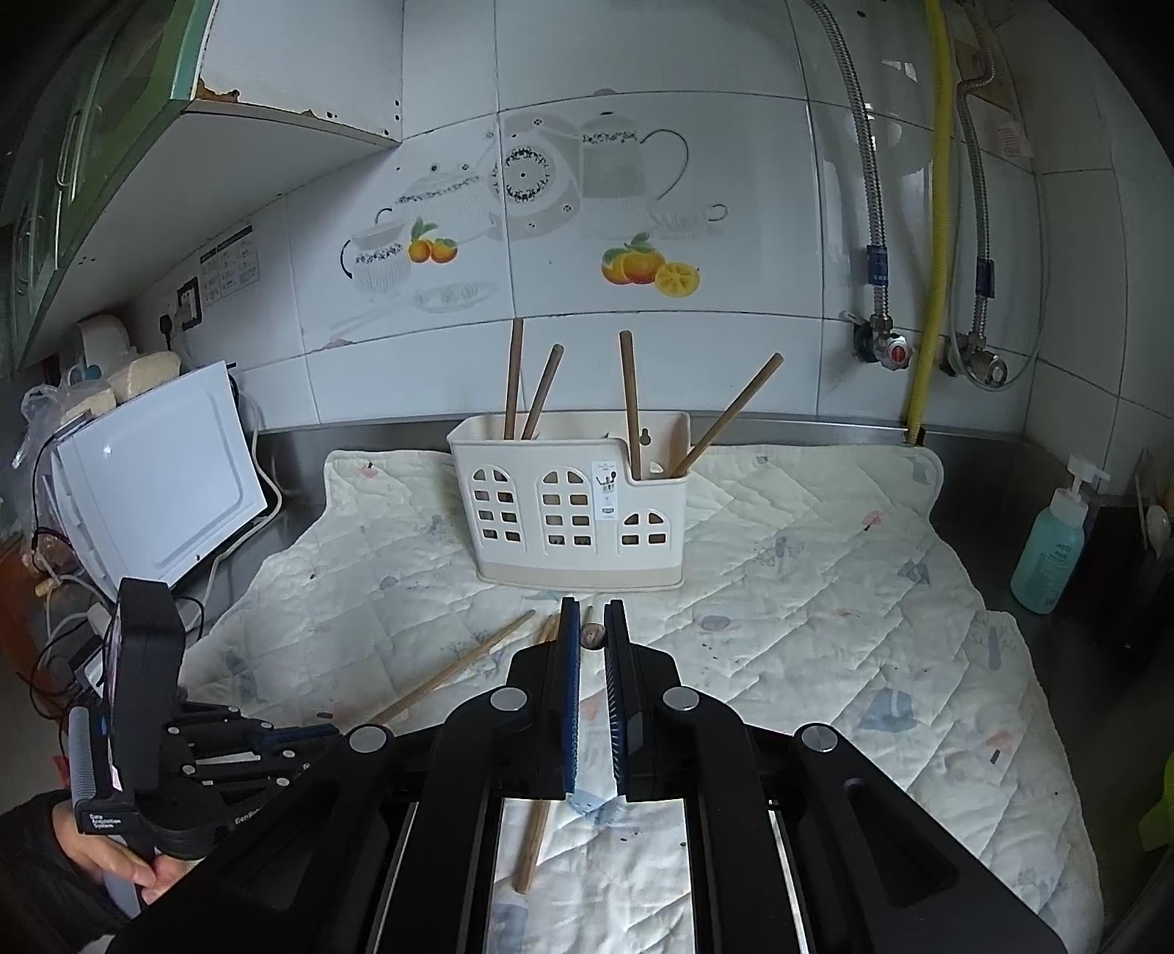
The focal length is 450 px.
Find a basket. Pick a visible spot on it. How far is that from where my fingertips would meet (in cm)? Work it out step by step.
Where the fingertips would meet: pixel (589, 623), depth ≈ 12.9 cm
Basket: pixel (556, 508), depth ≈ 36.3 cm
Forward = object depth − fingertip depth = 36.3 − 12.9 = 23.4 cm
Right of the fingertips ≈ -2.4 cm
Down from the fingertips ≈ -2.9 cm
Total distance = √(forward² + right² + down²) = √(23.4² + (-2.4)² + (-2.9)²) = 23.7 cm
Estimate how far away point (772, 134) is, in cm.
31.5
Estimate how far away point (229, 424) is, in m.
0.494
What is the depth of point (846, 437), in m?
0.424
